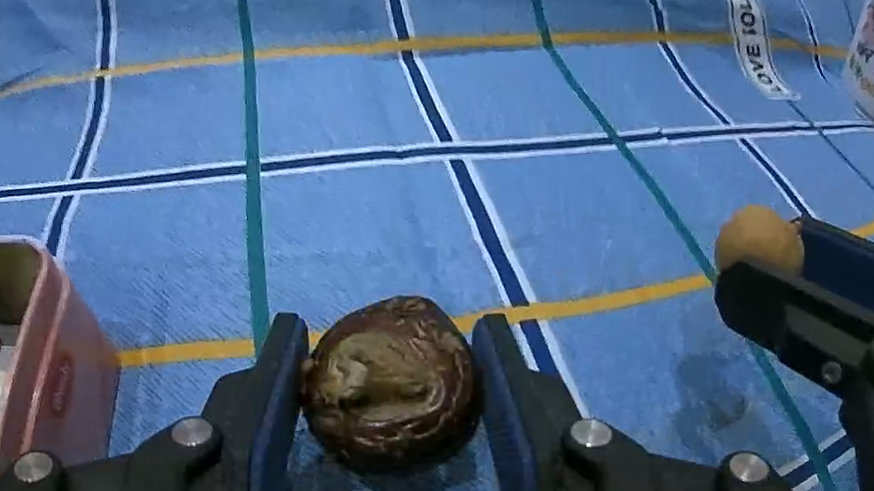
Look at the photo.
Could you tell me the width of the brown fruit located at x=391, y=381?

Around 35 millimetres, I'd say.

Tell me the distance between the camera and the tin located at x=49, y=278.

It's about 111 millimetres away.

